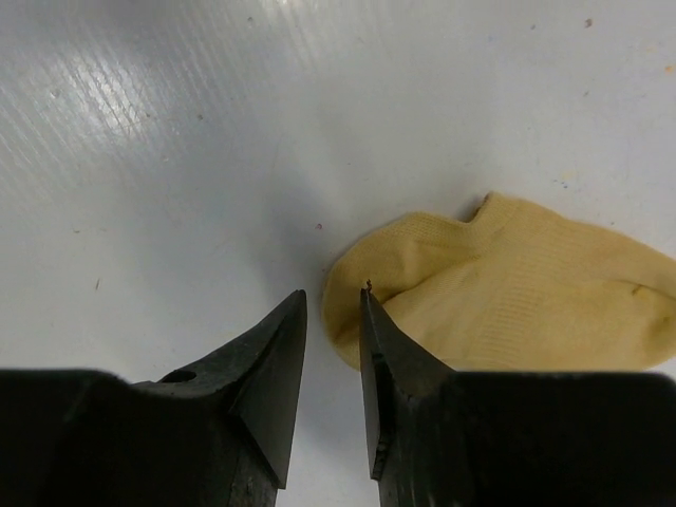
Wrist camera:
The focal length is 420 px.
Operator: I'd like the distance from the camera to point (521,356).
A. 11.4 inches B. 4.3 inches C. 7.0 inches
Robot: C
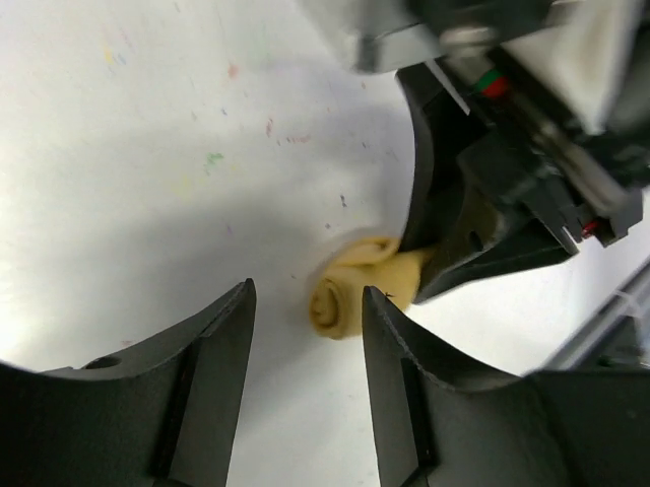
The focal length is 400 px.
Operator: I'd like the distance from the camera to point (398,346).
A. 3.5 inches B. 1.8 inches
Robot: A
